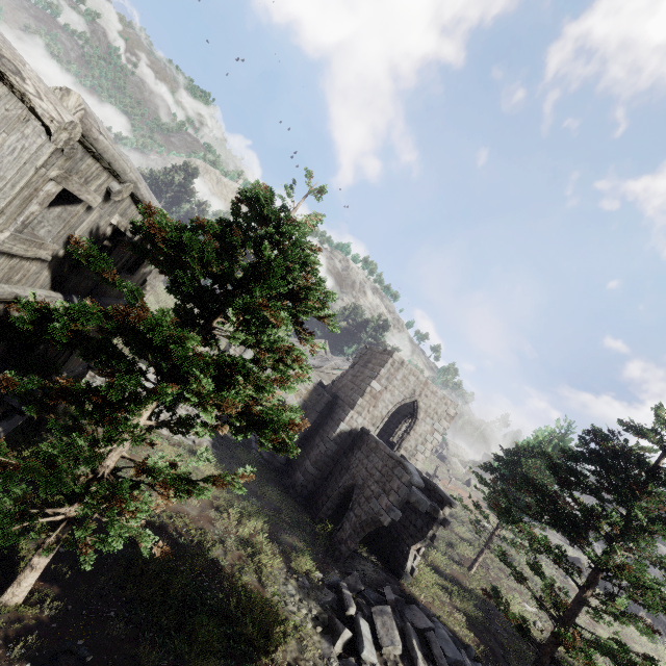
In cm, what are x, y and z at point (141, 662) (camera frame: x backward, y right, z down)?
(-654, -377, 647)

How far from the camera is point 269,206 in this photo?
6375mm

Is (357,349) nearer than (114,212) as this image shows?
No

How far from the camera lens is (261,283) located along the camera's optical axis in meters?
6.28

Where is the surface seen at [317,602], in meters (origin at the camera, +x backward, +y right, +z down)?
(-10.84, -0.49, 8.75)

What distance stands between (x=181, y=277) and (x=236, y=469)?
13.2m

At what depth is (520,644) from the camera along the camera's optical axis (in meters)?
14.9

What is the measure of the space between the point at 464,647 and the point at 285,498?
921cm

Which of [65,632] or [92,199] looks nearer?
[92,199]

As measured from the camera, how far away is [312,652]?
890cm

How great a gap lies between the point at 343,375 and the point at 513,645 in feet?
50.6

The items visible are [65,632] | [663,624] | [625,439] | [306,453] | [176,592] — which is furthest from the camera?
[663,624]

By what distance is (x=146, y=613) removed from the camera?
305 inches

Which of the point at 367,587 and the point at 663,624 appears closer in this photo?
the point at 367,587

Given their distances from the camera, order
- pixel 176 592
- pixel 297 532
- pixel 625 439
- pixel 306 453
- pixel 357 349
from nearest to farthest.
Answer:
pixel 176 592, pixel 625 439, pixel 297 532, pixel 306 453, pixel 357 349

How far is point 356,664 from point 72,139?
13.2 m

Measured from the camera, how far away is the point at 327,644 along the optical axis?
30.9 ft

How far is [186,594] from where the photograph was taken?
8781 mm

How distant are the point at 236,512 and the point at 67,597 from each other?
20.9 feet

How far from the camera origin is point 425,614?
11750 mm

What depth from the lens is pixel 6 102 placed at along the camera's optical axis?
4129 millimetres

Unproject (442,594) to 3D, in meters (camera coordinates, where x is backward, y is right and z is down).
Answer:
(-15.41, 5.08, 12.11)

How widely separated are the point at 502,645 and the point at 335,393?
13811 mm
